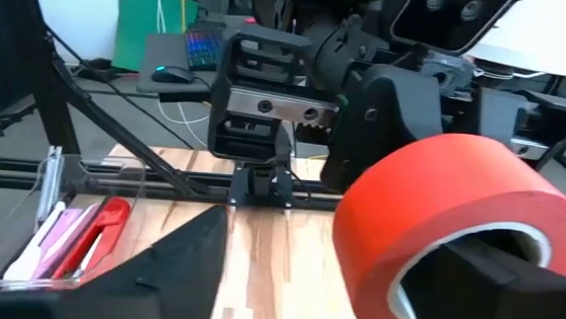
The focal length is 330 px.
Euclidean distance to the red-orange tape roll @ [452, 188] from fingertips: 47 mm
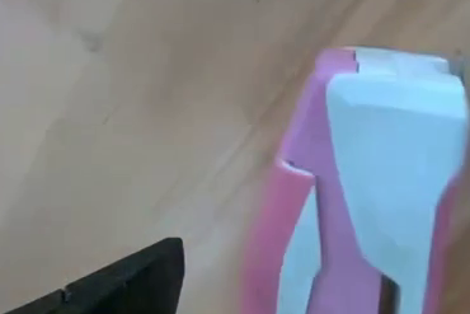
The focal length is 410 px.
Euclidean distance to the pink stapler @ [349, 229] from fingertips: 16 mm
